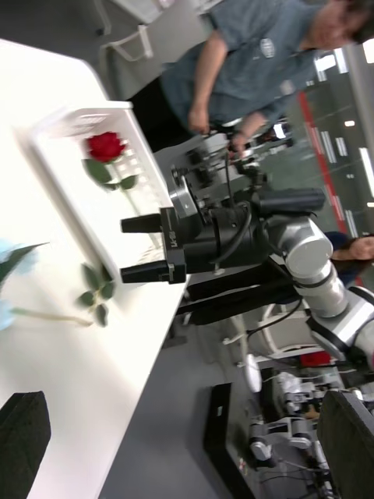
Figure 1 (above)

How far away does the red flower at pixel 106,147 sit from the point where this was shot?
The camera depth at the red flower at pixel 106,147 is 692 mm.
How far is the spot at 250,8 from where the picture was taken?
The camera's distance to the spot at 250,8 comes out to 1057 mm.
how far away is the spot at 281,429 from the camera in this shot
The picture puts the spot at 281,429 at a depth of 2331 mm.
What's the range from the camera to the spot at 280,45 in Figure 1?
From where the picture was taken, the spot at 280,45 in Figure 1 is about 1149 mm away.
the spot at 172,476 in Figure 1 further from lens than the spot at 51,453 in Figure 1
Yep
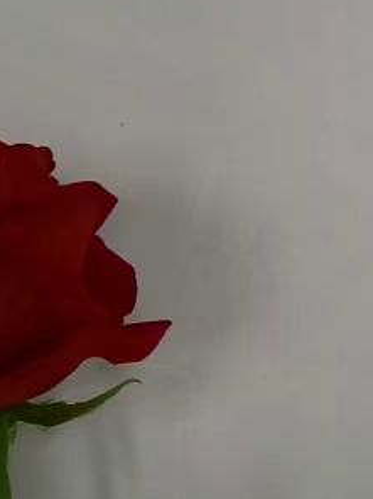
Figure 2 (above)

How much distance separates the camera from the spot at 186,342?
The spot at 186,342 has a depth from the camera of 185 mm.
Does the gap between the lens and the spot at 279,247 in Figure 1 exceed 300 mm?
Yep
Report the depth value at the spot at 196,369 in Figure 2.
Along the camera's viewing axis, the spot at 196,369 in Figure 2 is 185 mm out.
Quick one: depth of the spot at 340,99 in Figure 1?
Along the camera's viewing axis, the spot at 340,99 in Figure 1 is 4141 mm out.
